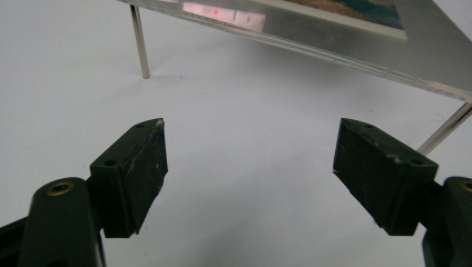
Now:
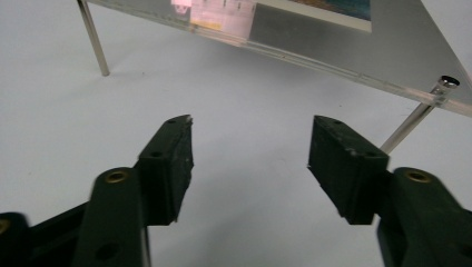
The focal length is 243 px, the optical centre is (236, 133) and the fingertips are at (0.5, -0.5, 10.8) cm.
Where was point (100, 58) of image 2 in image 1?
[143, 61]
